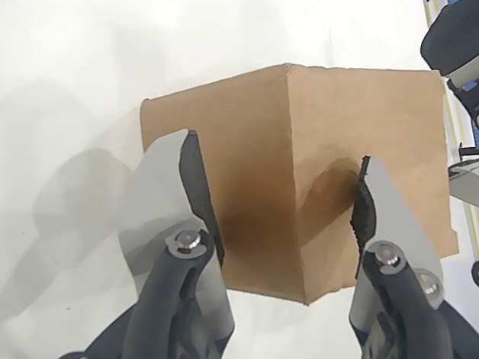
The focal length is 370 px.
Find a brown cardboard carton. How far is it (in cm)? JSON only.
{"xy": [285, 136], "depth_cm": 11.6}
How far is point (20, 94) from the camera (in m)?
0.12
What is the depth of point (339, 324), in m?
0.32
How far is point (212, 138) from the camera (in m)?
0.13
